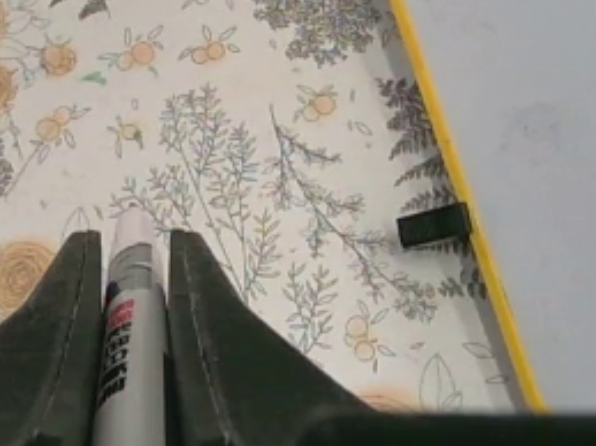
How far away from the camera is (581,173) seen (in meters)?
0.363

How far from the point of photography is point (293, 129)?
0.429 meters

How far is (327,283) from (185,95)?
11.5cm

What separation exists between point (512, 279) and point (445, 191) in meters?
0.054

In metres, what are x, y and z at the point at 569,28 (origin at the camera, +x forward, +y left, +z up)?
(0.365, -0.104, 0.076)

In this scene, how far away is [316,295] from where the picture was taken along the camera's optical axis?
40.5 centimetres

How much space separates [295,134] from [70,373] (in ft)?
1.126

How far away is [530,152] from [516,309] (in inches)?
2.45

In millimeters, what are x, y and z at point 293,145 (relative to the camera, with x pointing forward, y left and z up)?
(426, 3, 36)

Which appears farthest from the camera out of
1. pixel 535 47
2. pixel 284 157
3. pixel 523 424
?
pixel 284 157

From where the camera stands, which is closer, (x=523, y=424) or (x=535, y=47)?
(x=523, y=424)

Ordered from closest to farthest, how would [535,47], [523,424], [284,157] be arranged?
[523,424] < [535,47] < [284,157]

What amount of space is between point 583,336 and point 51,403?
0.312 metres

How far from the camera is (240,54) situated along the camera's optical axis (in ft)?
1.451

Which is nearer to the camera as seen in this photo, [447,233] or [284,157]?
[447,233]

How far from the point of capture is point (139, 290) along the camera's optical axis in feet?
0.418

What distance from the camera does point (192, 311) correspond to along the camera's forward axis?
0.112m

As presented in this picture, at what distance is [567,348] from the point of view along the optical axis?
14.56 inches

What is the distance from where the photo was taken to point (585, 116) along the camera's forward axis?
0.362m

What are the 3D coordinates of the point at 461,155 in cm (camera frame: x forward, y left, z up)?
(39.5, -6.7, 2.9)

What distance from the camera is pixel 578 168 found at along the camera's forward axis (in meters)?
0.364

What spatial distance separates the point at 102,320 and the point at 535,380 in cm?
28.8

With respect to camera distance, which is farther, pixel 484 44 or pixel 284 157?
pixel 284 157
